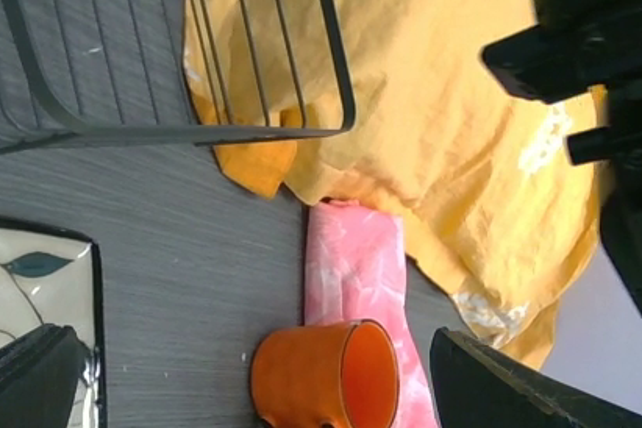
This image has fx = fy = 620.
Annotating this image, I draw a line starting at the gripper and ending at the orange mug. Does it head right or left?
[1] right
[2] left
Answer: [1]
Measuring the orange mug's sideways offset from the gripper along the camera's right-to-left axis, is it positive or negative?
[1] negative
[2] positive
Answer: [1]
